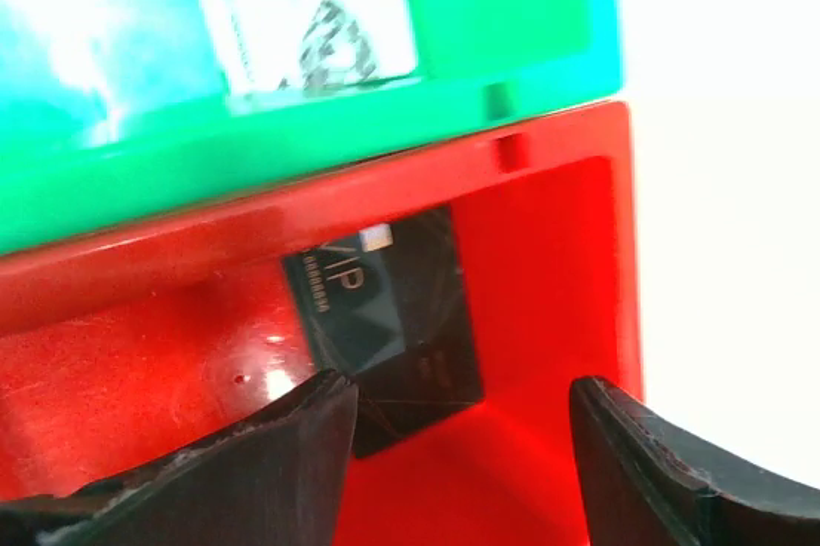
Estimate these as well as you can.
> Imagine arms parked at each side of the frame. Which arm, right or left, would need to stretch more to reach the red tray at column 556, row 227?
left
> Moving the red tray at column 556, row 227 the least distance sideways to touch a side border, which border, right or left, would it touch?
right
